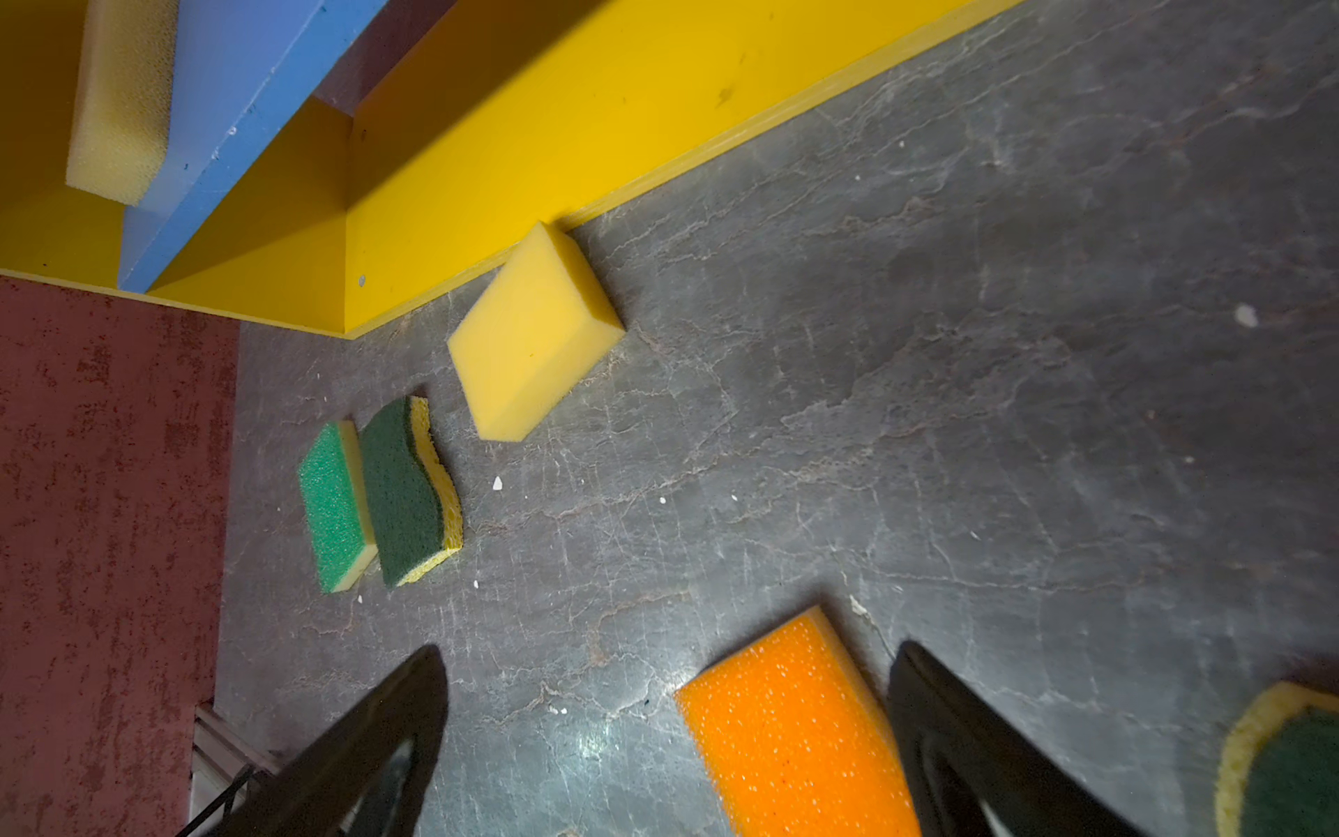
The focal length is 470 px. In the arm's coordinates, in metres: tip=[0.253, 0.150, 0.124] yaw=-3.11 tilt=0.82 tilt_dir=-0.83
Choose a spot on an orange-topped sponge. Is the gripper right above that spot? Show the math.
Orange-topped sponge: at (788, 722)
Spot straight below the gripper: (827, 579)
Gap right in the picture ≈ -0.010 m
Gap up in the picture ≈ -0.045 m
Picture right, in the arm's axes = (cos(yaw), sin(yaw)) = (cos(-3.11), sin(-3.11)) = (-1.000, -0.032)
Picture up, in the arm's axes = (-sin(yaw), cos(yaw)) = (0.032, -1.000)
Move = gap right × picture right + gap up × picture up = -0.010 × (-1.000, -0.032) + (-0.045) × (0.032, -1.000) = (0.009, 0.045) m
Goal = tip + move = (0.253, 0.150) + (0.009, 0.045) = (0.262, 0.195) m
Length of the move = √(0.009² + 0.045²) = 0.046 m
Lined up (within 0.02 m)? 0.046 ≥ 0.02, so no
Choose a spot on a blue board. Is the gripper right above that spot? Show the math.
Blue board: at (258, 50)
Spot straight below the gripper: (827, 579)
Gap right in the picture ≈ -0.156 m
Gap up in the picture ≈ 0.182 m
Picture right, in the arm's axes = (cos(yaw), sin(yaw)) = (cos(-3.11), sin(-3.11)) = (-1.000, -0.032)
Picture up, in the arm's axes = (-sin(yaw), cos(yaw)) = (0.032, -1.000)
Move = gap right × picture right + gap up × picture up = -0.156 × (-1.000, -0.032) + 0.182 × (0.032, -1.000) = (0.162, -0.177) m
Goal = tip + move = (0.253, 0.150) + (0.162, -0.177) = (0.415, -0.027) m
Length of the move = √(0.162² + (-0.177)²) = 0.240 m
Lined up (within 0.02 m)? 0.240 ≥ 0.02, so no
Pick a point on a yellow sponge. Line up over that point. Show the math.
Yellow sponge: at (541, 326)
Spot straight below the gripper: (827, 579)
Gap right in the picture ≈ -0.132 m
Gap up in the picture ≈ 0.109 m
Picture right, in the arm's axes = (cos(yaw), sin(yaw)) = (cos(-3.11), sin(-3.11)) = (-1.000, -0.032)
Picture up, in the arm's axes = (-sin(yaw), cos(yaw)) = (0.032, -1.000)
Move = gap right × picture right + gap up × picture up = -0.132 × (-1.000, -0.032) + 0.109 × (0.032, -1.000) = (0.135, -0.105) m
Goal = tip + move = (0.253, 0.150) + (0.135, -0.105) = (0.388, 0.045) m
Length of the move = √(0.135² + (-0.105)²) = 0.171 m
Lined up before moving (within 0.02 m)? 0.171 ≥ 0.02, so no
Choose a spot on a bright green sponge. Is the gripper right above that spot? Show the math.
Bright green sponge: at (332, 466)
Spot straight below the gripper: (827, 579)
Gap right in the picture ≈ -0.387 m
Gap up in the picture ≈ 0.042 m
Picture right, in the arm's axes = (cos(yaw), sin(yaw)) = (cos(-3.11), sin(-3.11)) = (-1.000, -0.032)
Picture up, in the arm's axes = (-sin(yaw), cos(yaw)) = (0.032, -1.000)
Move = gap right × picture right + gap up × picture up = -0.387 × (-1.000, -0.032) + 0.042 × (0.032, -1.000) = (0.388, -0.030) m
Goal = tip + move = (0.253, 0.150) + (0.388, -0.030) = (0.641, 0.120) m
Length of the move = √(0.388² + (-0.030)²) = 0.389 m
Lined up (within 0.02 m)? 0.389 ≥ 0.02, so no
